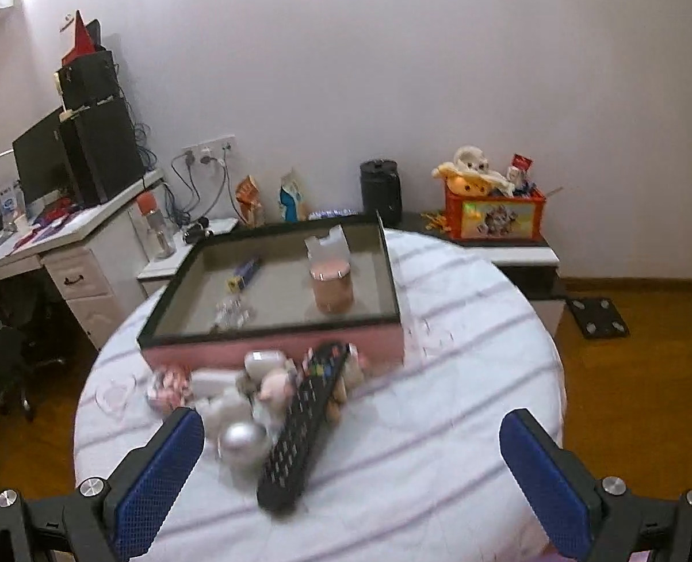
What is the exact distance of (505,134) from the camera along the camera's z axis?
3.675 feet

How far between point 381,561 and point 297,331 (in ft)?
0.68

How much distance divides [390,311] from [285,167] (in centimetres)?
105.5

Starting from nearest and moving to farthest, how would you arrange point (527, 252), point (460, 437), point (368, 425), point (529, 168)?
1. point (460, 437)
2. point (368, 425)
3. point (527, 252)
4. point (529, 168)

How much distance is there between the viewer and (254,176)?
131.7 centimetres

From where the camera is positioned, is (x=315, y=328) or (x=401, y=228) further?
(x=401, y=228)

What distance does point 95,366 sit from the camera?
378mm

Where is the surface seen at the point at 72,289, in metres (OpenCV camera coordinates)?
(-0.992, 0.004, 1.007)

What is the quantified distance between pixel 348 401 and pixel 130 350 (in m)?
0.30

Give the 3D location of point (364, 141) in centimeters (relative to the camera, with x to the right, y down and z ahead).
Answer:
(6.7, -50.4, 120.8)

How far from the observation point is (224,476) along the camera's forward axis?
25.2cm

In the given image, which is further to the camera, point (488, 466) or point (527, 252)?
point (527, 252)

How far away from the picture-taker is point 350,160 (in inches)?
49.32

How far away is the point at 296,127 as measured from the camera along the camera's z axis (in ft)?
3.94

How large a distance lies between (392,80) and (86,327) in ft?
4.78

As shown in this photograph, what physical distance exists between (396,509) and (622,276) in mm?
1766

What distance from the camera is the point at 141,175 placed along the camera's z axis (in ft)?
4.00

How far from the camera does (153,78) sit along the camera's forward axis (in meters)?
1.09

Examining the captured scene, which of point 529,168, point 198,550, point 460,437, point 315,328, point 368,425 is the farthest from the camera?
point 529,168

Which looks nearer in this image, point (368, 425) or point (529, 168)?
point (368, 425)

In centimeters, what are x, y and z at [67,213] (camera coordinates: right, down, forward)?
(-112.0, -30.2, 108.8)

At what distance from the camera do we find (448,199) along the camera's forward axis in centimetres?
114.3

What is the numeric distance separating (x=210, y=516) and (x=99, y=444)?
166 millimetres
